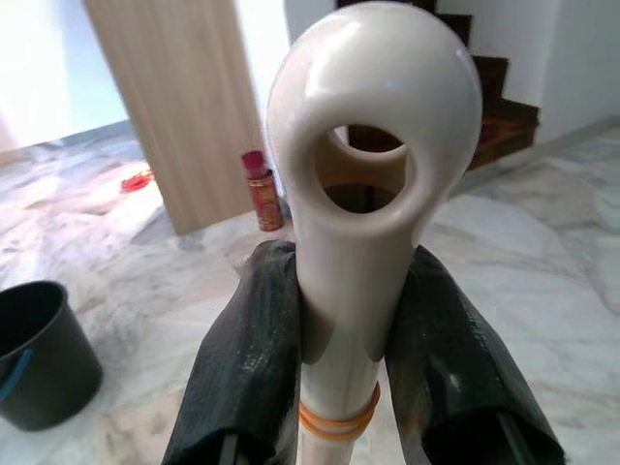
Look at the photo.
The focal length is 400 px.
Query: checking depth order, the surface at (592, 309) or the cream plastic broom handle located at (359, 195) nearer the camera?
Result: The cream plastic broom handle located at (359, 195).
